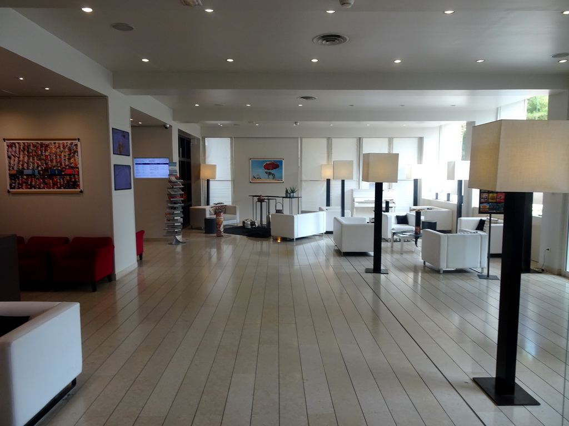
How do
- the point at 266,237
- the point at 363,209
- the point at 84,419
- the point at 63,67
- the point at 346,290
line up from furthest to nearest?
the point at 363,209 > the point at 266,237 > the point at 346,290 > the point at 63,67 > the point at 84,419

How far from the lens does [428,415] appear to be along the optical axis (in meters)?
2.76

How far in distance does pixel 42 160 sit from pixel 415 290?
6.08 m

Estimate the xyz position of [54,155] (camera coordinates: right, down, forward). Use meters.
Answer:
(-3.58, -0.90, 6.02)

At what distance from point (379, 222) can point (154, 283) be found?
390 centimetres

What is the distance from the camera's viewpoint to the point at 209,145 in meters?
13.4

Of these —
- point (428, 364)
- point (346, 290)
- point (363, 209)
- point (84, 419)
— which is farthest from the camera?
point (363, 209)

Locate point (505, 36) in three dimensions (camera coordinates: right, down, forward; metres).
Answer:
(2.61, -2.09, 4.57)

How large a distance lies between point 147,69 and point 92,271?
318cm

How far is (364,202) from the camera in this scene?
42.9 ft

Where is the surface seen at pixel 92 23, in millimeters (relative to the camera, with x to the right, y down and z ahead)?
(-2053, -2036, 4145)

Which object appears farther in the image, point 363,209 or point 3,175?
point 363,209

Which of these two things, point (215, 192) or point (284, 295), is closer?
point (284, 295)

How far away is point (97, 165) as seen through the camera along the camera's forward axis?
6059 mm

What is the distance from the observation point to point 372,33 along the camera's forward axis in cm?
449

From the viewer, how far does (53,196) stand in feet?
20.1

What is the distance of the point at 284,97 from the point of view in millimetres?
8273

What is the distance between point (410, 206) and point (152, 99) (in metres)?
9.21

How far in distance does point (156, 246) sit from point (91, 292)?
390cm

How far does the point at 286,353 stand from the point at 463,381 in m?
1.55

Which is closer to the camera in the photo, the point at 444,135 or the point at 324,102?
the point at 324,102

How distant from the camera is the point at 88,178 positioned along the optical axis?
20.0ft

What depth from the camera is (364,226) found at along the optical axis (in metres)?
8.20
